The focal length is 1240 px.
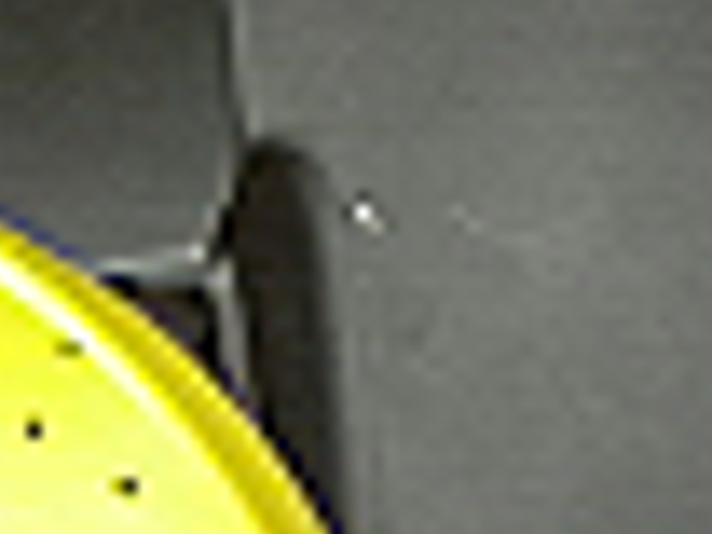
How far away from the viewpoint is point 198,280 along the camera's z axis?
0.481 metres

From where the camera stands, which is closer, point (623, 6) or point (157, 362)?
point (157, 362)

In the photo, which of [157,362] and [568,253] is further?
[568,253]

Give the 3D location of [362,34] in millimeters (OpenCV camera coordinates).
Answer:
(2, -88, 469)

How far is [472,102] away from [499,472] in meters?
0.131

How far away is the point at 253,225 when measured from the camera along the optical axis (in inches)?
18.91

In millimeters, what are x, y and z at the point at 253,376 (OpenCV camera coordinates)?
(-38, 40, 458)

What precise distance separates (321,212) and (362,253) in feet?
0.072

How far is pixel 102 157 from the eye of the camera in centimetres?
52.7

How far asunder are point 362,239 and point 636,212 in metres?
0.094

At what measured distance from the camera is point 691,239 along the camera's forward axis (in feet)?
1.428

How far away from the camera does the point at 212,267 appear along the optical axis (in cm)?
48.2

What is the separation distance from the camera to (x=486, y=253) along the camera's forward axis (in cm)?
45.4

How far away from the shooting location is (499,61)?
45.5cm

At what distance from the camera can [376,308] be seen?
0.464 m

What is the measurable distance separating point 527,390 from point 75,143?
0.727ft

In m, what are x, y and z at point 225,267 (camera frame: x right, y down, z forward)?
(-0.051, 0.000, 0.480)

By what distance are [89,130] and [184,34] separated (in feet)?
0.202

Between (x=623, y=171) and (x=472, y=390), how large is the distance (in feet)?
0.300

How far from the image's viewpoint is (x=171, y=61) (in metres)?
0.515
